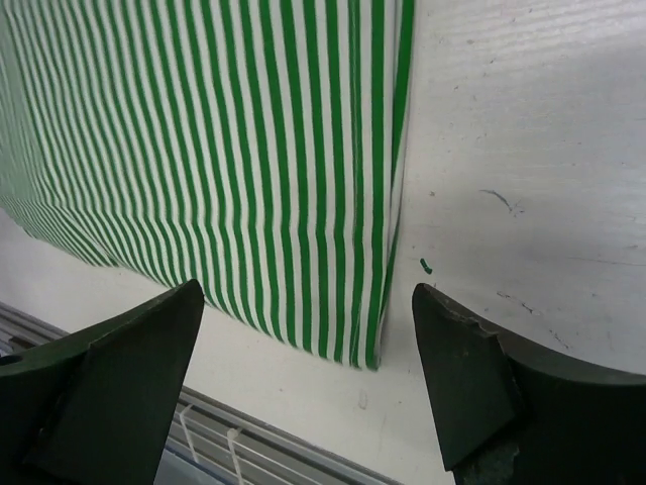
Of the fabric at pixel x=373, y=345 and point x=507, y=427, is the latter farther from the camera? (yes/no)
no

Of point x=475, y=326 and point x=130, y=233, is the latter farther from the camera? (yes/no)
yes

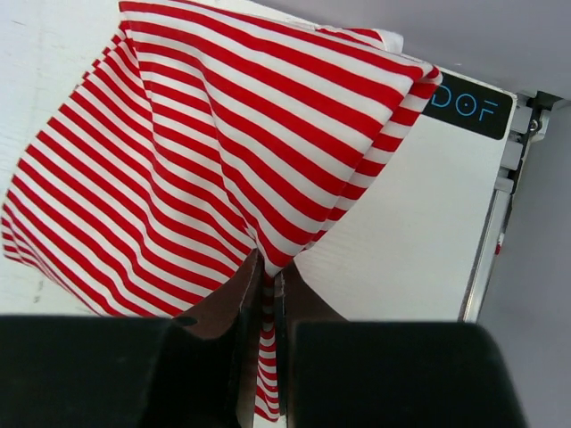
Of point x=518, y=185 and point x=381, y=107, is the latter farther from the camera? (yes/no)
no

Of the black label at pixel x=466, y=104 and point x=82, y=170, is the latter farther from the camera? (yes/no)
no

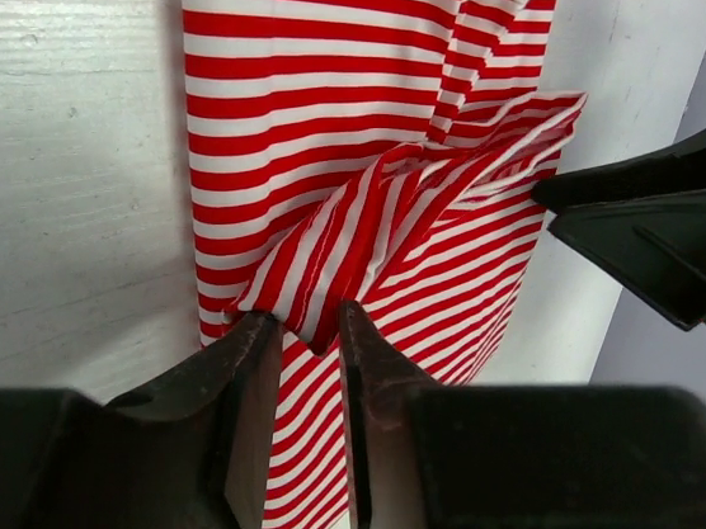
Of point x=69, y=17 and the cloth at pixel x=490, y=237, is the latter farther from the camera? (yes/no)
yes

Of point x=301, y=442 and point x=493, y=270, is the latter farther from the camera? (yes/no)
yes

